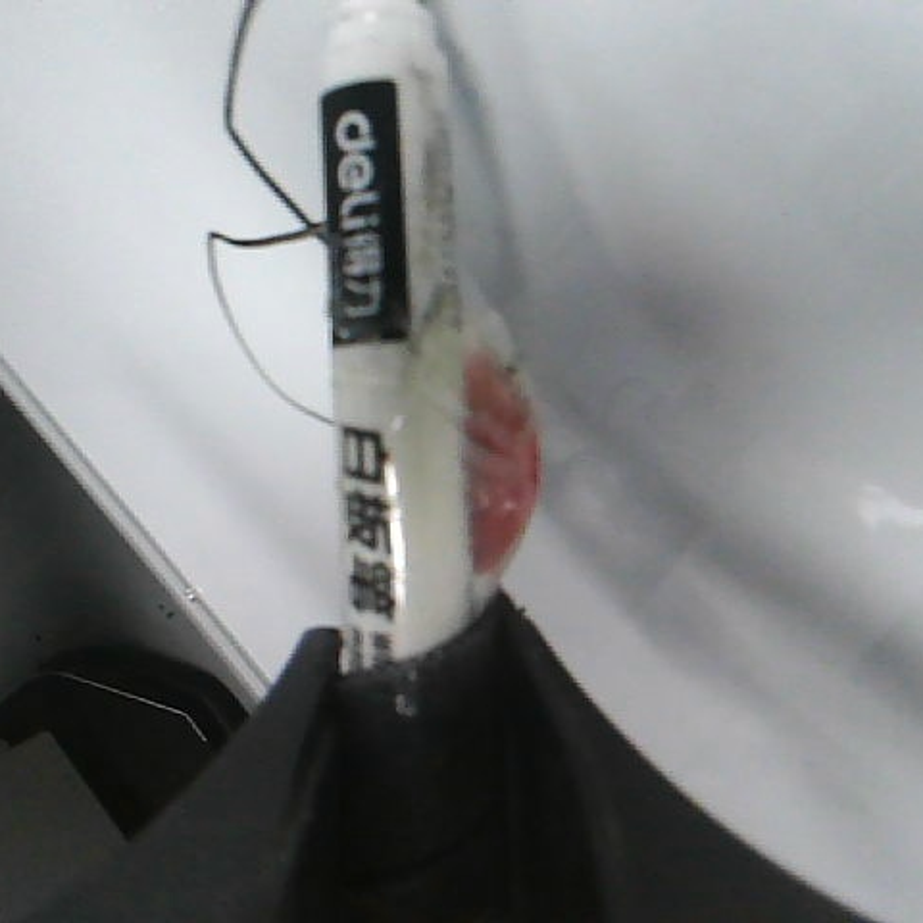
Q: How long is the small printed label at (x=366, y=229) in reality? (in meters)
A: 0.028
